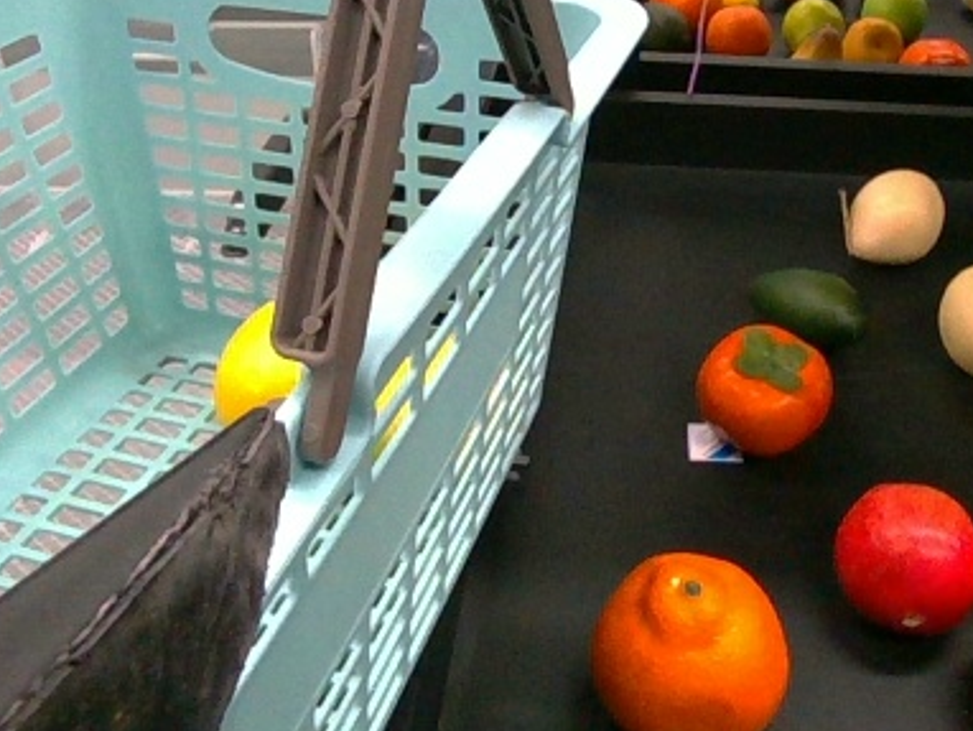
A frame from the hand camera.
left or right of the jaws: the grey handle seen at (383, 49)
It's left for the grey handle seen at (383, 49).

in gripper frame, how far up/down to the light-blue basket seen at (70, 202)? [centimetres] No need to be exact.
Move 15 cm down.

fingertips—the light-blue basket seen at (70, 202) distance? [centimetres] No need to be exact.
That's about 44 cm.

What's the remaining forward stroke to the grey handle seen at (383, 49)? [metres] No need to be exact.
About 0.09 m along the axis.

